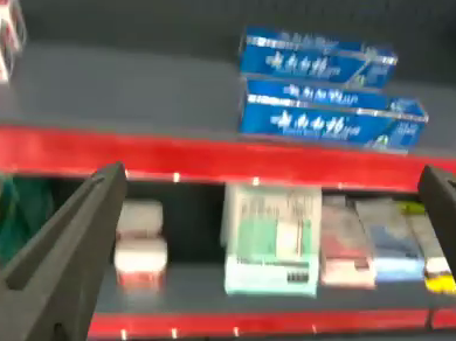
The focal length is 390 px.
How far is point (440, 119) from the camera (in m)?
0.427
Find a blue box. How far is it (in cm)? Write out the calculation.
Pixel: (295, 56)
Endpoints: (242, 50), (393, 67)
Size in the image = sqrt((393 - 242)^2 + (67 - 50)^2) = 152 px
Real size: about 17.6 cm
Distance from the camera = focal length * real size / size in the image = 390 * 17.6 / 152 = 45.2 cm
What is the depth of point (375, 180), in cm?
39.4
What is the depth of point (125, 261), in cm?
60.1
